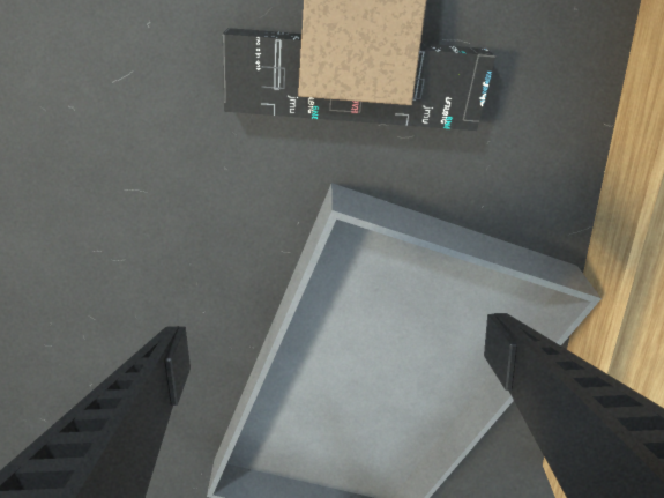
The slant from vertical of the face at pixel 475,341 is 90 degrees.
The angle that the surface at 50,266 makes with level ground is 0 degrees.
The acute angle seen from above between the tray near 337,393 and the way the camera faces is 22 degrees.
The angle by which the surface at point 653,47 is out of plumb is 0 degrees.
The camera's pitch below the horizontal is 56 degrees.
